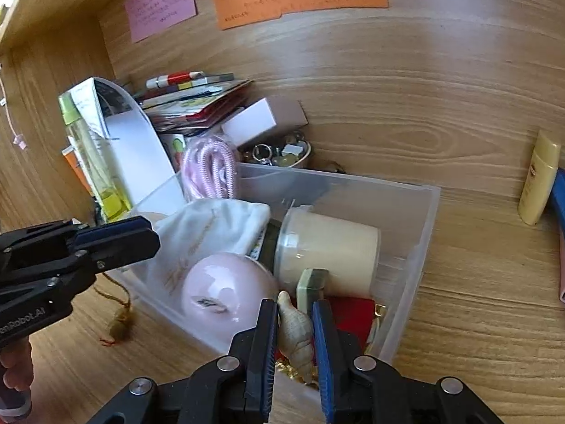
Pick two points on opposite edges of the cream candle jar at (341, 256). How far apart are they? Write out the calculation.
True size ≈ 6.6 cm
Edge pixels: (277, 245), (377, 262)
Size in pixels = √((377 - 277)² + (262 - 245)²) = 101 px
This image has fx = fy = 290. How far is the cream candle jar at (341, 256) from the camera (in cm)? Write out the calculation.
Depth = focal length · true size / size in pixels = 290 · 6.6 / 101 = 19.0 cm
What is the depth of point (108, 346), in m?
0.216
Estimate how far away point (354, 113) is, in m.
0.300
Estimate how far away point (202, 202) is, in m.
0.219
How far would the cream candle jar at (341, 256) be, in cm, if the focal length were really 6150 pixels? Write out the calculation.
Depth = focal length · true size / size in pixels = 6150 · 6.6 / 101 = 401.9 cm
